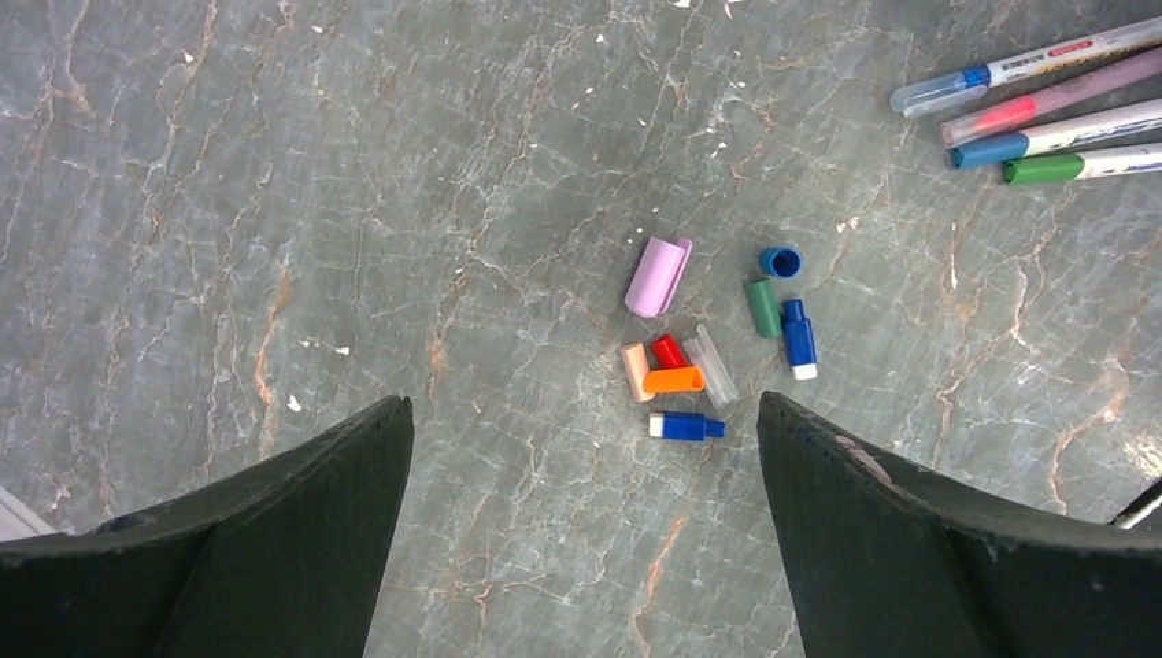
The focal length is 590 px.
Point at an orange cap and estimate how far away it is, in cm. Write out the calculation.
Position in the image: (680, 380)
Endpoints: (644, 382), (701, 378)
Apparent span = √((701 - 644)² + (382 - 378)²) = 57 px
Actual span ≈ 3.0 cm
Depth = focal length · actual span / apparent span = 590 · 3.0 / 57 = 31.1 cm
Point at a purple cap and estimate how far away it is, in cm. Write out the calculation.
Position in the image: (663, 259)
Endpoints: (641, 315), (670, 244)
Apparent span = √((670 - 641)² + (315 - 244)²) = 77 px
Actual span ≈ 3.9 cm
Depth = focal length · actual span / apparent span = 590 · 3.9 / 77 = 29.9 cm
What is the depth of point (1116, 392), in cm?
30.2
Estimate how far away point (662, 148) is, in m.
0.310
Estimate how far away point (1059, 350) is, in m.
0.302
